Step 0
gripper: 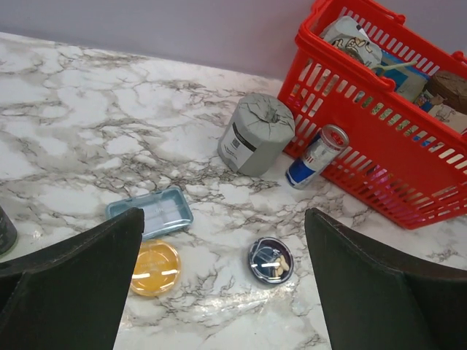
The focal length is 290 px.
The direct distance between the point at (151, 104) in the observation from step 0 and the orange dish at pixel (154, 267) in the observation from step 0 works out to 12.7 in.
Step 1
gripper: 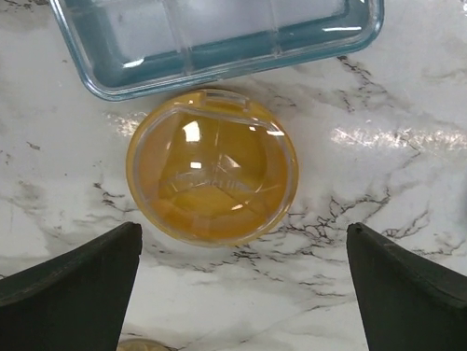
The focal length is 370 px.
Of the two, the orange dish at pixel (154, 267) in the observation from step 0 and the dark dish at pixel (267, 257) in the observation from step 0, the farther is the dark dish.
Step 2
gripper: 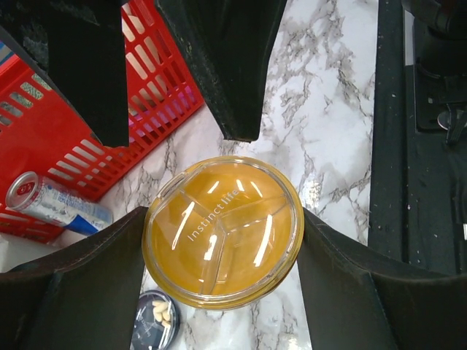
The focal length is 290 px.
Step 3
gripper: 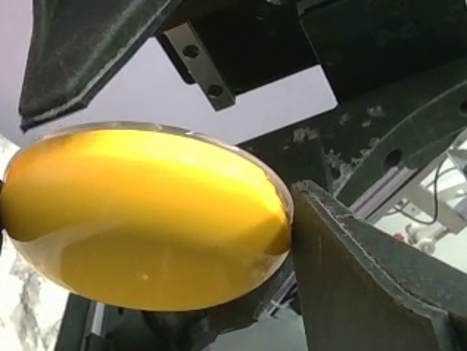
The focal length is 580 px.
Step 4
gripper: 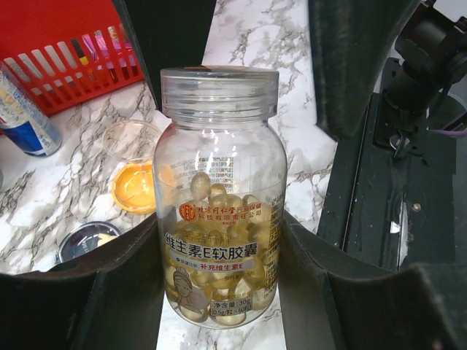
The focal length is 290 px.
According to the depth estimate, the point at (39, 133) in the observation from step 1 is 6.9 in from the camera.
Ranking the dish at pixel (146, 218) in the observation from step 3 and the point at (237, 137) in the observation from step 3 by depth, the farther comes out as the point at (237, 137) in the observation from step 3.
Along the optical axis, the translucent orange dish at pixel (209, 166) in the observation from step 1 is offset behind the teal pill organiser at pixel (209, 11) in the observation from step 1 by 1.0 in.
